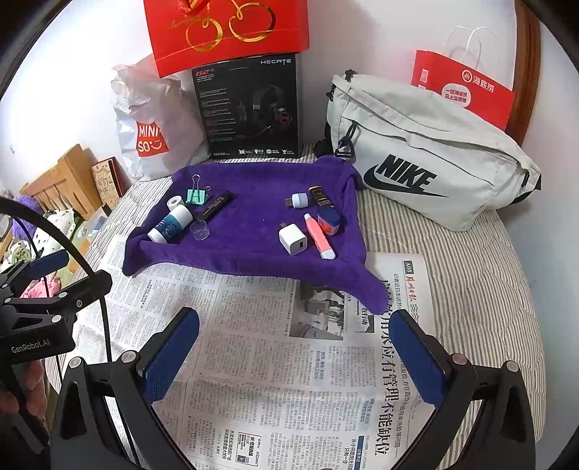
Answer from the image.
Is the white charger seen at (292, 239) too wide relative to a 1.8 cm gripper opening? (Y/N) Y.
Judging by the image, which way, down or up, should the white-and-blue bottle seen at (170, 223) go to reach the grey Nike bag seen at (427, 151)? Up.
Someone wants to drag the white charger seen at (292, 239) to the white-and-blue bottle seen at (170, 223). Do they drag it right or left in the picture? Left.
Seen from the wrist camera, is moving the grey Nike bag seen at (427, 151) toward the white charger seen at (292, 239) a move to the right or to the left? Left.
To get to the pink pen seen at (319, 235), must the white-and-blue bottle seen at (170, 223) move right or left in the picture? Right.
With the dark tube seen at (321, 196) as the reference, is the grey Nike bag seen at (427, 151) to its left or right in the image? Right.
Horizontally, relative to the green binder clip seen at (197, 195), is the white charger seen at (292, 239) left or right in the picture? Right.
